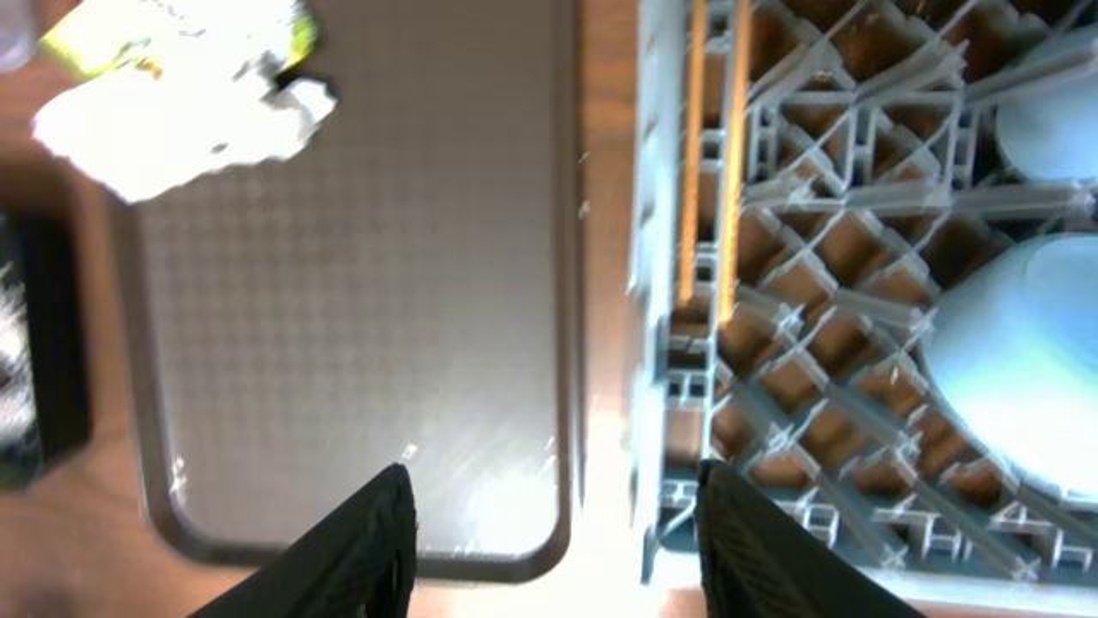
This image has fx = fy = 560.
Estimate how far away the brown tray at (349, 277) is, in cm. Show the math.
Actual size ≈ 30.7 cm
Edge pixels: (122, 290), (579, 290)
Size in pixels = 579 - 122 = 457 px
Distance from the camera = focal length · actual size / size in pixels = 560 · 30.7 / 457 = 37.6 cm
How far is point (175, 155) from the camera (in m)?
0.336
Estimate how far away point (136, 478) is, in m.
0.392
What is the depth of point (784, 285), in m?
0.317
